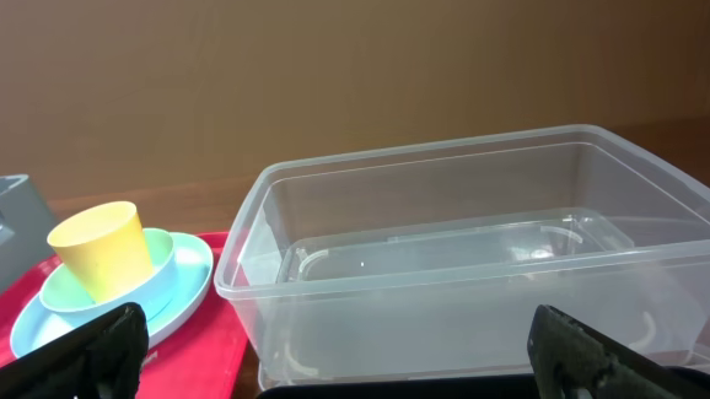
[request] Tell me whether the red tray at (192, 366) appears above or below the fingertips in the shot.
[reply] Below
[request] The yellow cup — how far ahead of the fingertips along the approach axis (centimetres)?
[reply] Roughly 20.9cm
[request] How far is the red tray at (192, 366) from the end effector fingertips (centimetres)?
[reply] Roughly 26.9cm
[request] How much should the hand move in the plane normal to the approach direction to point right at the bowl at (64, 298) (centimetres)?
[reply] Left 24.4cm / down 17.3cm
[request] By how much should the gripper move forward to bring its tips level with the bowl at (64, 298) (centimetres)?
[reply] Roughly 20.0cm
